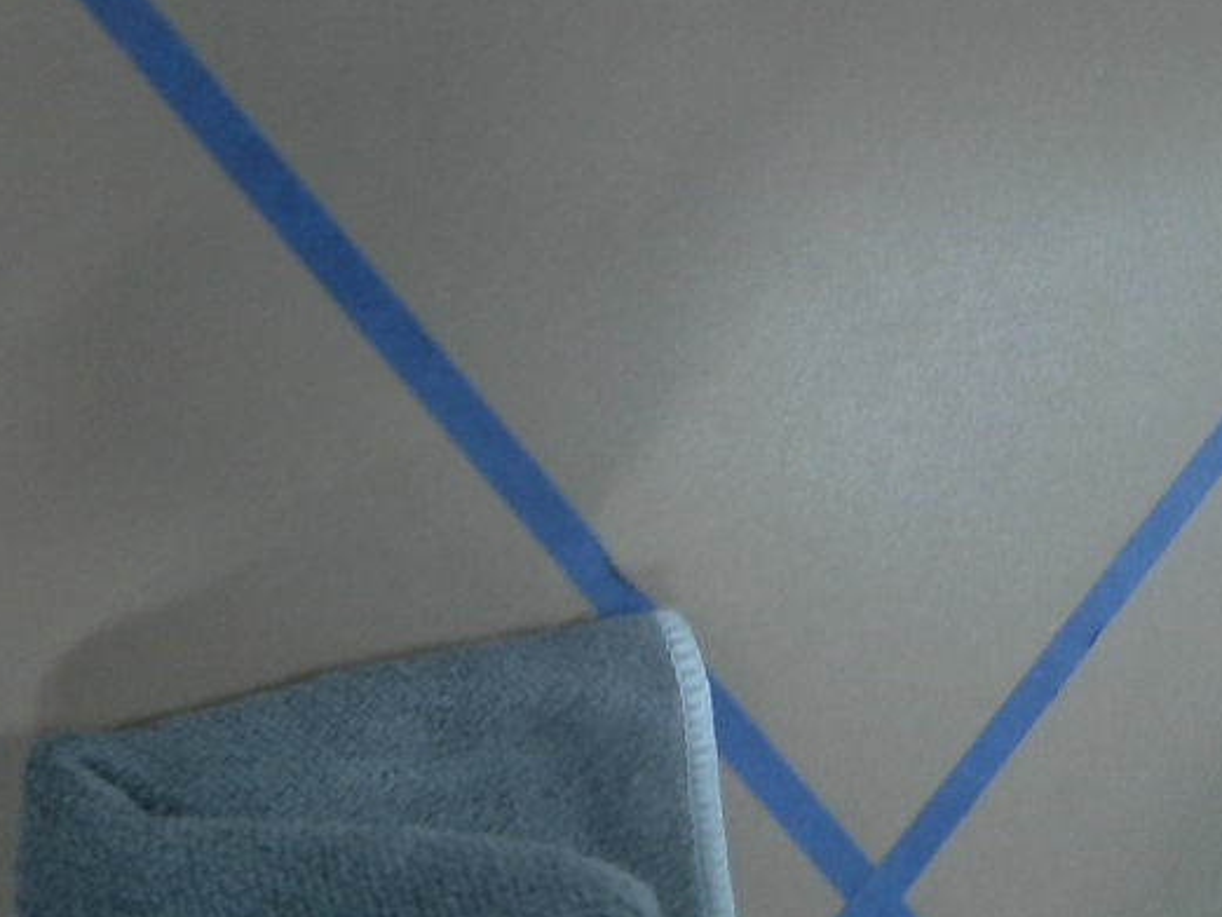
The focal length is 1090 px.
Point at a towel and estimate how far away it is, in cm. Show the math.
Pixel: (498, 800)
Edge pixels: (26, 788), (718, 788)
Size in the image = 718 - 26 = 692 px
True size ~ 12.7 cm
Depth = focal length * true size / size in the image = 1090 * 12.7 / 692 = 20.0 cm
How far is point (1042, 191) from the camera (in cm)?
26.8
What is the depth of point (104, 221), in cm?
19.9
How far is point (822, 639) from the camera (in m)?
0.241
